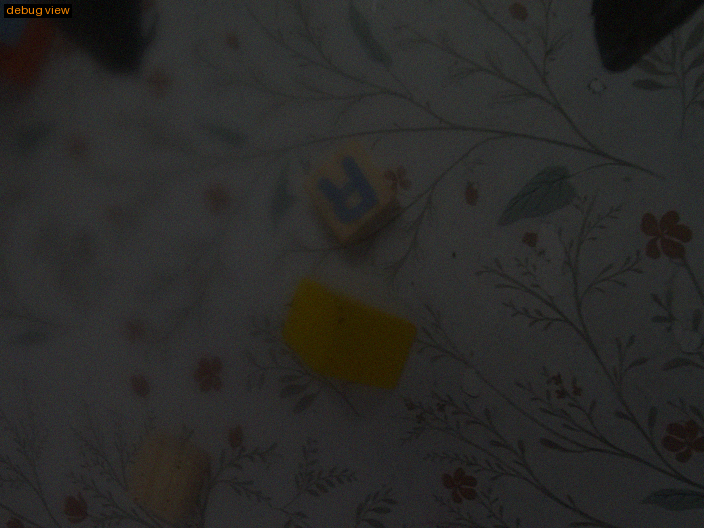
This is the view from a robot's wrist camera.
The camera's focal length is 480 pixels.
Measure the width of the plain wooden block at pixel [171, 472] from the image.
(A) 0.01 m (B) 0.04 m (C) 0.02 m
(B)
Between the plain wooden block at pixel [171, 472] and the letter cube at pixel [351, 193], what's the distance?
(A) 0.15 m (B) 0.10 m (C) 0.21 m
(A)
